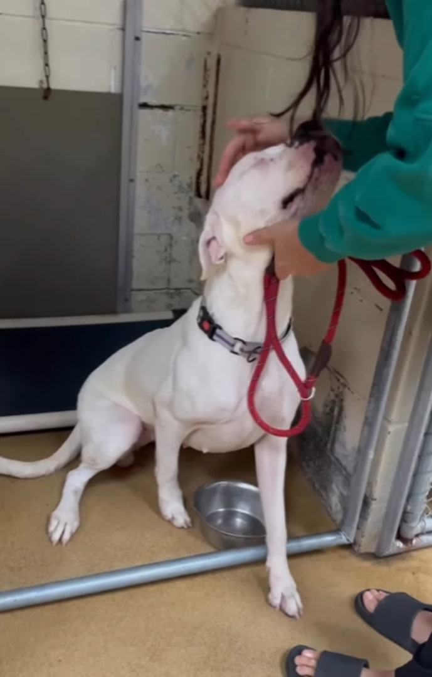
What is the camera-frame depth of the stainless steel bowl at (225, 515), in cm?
196.6
